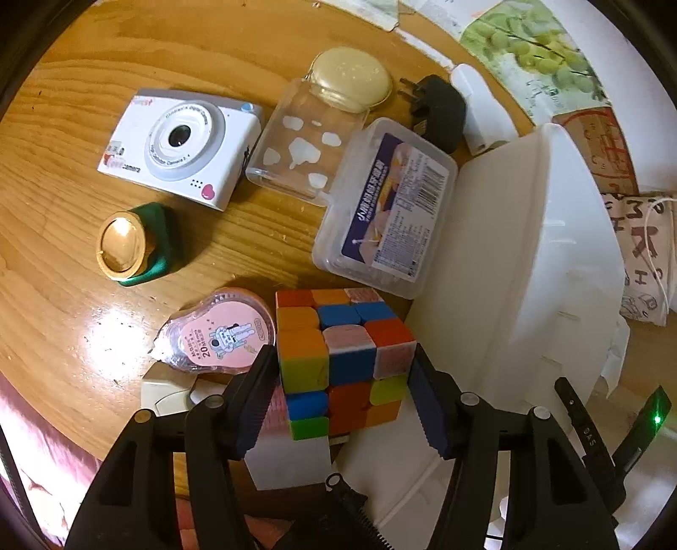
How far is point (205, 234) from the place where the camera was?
0.430 ft

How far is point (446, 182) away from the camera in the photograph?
131 millimetres

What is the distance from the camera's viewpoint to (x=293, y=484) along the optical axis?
139mm

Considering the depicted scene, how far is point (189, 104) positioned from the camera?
0.09 meters

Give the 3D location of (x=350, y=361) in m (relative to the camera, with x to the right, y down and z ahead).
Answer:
(0.004, 0.029, 0.094)

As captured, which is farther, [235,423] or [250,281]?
[250,281]

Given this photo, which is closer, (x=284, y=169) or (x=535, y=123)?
(x=284, y=169)

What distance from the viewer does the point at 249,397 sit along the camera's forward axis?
77 millimetres

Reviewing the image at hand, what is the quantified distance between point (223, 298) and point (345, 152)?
0.11m

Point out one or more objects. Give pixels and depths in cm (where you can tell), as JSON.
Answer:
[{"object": "glossy round wooden table", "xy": [63, 270]}, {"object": "purple label", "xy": [389, 203], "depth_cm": 12.2}, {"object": "multicoloured puzzle cube", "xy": [342, 360], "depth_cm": 9.2}, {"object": "black plug adapter", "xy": [436, 110], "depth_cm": 13.3}, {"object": "gold lid", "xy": [130, 245], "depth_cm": 8.5}, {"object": "cream lid", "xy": [351, 76], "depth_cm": 12.3}]

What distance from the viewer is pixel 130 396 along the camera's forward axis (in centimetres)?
12.7

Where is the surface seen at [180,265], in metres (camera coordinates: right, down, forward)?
(-0.088, -0.010, 0.124)

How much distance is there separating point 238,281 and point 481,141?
0.627ft

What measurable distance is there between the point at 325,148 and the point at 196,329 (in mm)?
126

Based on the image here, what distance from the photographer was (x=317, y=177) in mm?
142

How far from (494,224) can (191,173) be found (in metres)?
0.15

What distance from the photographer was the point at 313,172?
0.14 metres

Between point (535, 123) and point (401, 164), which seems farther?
point (535, 123)
